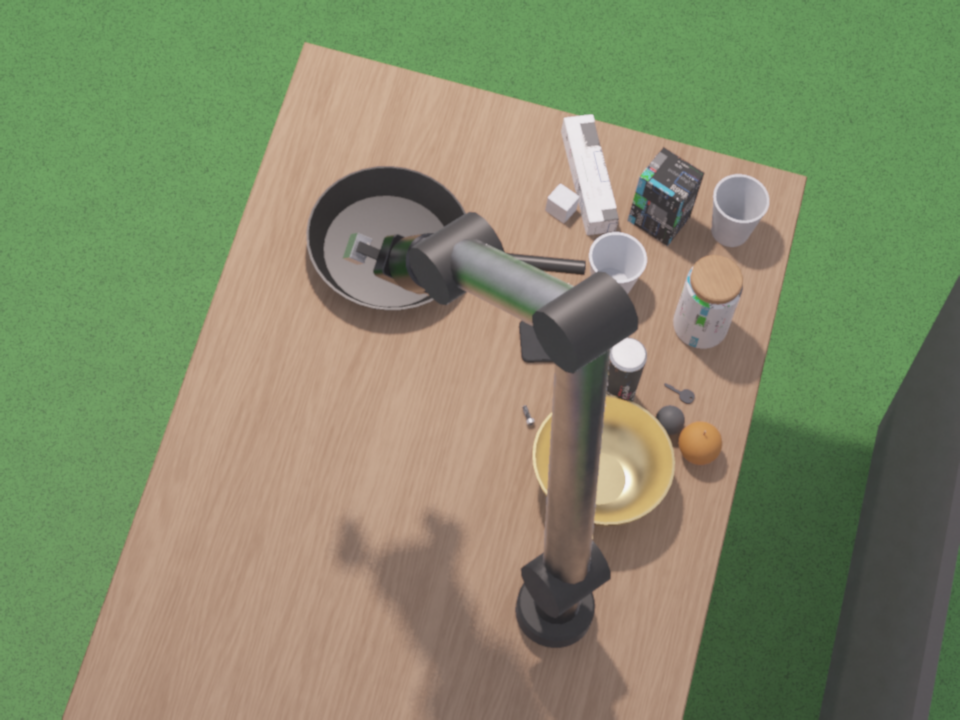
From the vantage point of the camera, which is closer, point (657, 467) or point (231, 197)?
point (657, 467)

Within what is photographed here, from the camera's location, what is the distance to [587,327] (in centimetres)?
267.9

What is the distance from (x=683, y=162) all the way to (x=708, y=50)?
3.866ft

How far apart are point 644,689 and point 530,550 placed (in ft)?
0.817

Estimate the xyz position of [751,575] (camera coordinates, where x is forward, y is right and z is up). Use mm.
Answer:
(4173, 463, -368)

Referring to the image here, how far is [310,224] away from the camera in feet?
11.585

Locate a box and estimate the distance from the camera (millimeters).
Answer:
(665, 196), 3518 millimeters

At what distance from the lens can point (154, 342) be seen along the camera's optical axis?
4276mm

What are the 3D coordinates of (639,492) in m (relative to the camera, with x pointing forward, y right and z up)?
(3.415, 0.223, -0.185)

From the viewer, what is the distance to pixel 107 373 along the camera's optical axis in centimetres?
424.0

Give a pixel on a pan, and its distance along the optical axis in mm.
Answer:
(380, 215), 3593 mm

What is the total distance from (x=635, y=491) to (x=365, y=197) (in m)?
0.601

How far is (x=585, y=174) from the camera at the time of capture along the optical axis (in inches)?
142.40

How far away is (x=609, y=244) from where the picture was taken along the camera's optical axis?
3542 mm

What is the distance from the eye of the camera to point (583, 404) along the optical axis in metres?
2.808

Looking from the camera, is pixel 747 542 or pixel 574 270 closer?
pixel 574 270

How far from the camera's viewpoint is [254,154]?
4.470 meters

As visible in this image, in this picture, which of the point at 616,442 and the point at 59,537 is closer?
the point at 616,442

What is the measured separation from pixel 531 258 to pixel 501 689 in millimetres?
636
